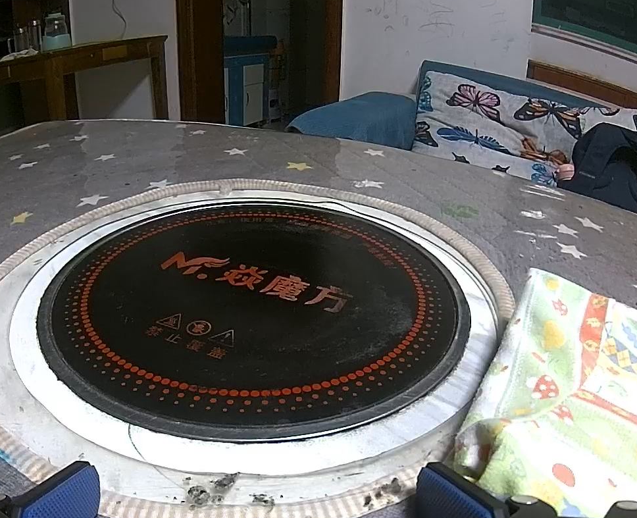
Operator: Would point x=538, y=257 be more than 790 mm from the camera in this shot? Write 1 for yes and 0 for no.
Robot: 0
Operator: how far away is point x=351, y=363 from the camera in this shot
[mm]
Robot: 220
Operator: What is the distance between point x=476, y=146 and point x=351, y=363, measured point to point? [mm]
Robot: 1590
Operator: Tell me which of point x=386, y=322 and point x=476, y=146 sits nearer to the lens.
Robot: point x=386, y=322
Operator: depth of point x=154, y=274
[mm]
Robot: 282
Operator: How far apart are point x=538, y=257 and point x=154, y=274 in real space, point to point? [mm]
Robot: 265
